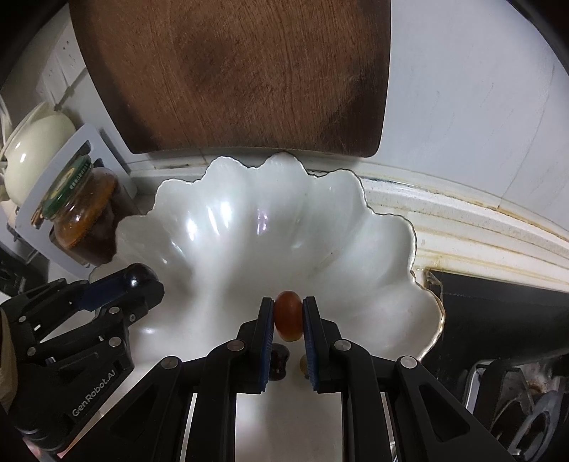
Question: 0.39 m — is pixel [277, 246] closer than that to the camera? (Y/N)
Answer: Y

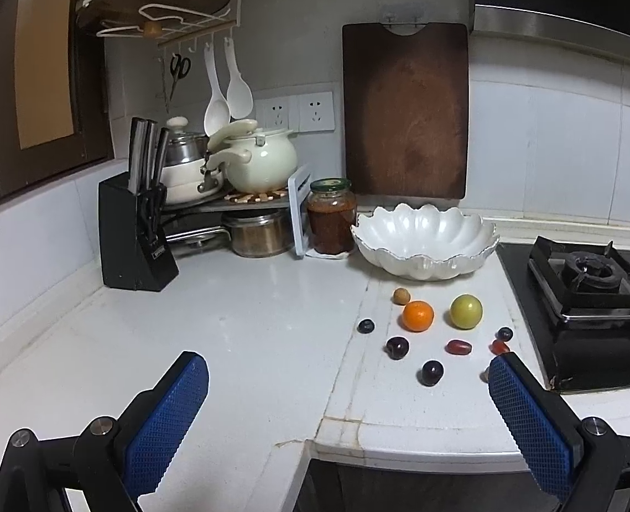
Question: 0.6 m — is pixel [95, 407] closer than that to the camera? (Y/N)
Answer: Y

